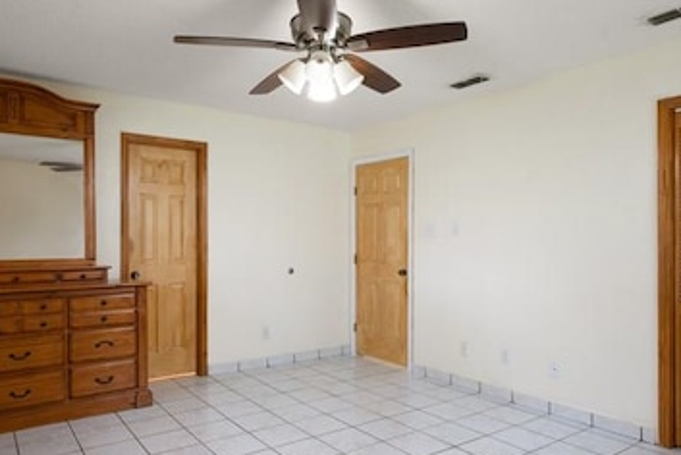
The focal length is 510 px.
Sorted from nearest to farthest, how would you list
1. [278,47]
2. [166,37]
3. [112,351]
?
[278,47] < [166,37] < [112,351]

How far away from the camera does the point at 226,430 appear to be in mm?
3344

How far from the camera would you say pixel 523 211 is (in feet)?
12.8

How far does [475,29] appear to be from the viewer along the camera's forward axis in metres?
2.94

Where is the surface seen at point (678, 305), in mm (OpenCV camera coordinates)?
(2029, 474, 3098)

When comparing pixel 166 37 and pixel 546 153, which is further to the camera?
pixel 546 153

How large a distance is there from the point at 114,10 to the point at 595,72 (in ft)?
9.77

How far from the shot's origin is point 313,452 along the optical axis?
302cm

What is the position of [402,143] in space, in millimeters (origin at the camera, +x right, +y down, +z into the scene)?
(595, -807, 5018)

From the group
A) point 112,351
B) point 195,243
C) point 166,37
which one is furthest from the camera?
point 195,243

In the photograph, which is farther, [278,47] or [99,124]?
[99,124]

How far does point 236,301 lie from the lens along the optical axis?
492 cm

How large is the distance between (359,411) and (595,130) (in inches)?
100

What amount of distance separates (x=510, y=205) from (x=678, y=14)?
164 cm

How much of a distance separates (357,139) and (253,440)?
3400 mm

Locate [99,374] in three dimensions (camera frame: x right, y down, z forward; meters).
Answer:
(-1.73, 1.06, 3.65)

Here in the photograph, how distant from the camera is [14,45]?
3.19 metres

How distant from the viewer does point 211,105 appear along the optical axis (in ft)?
15.2

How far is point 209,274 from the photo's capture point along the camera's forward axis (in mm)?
4751

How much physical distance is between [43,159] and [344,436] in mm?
2952

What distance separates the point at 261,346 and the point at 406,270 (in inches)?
63.1

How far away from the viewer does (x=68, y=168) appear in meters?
3.92

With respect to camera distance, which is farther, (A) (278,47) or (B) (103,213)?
(B) (103,213)
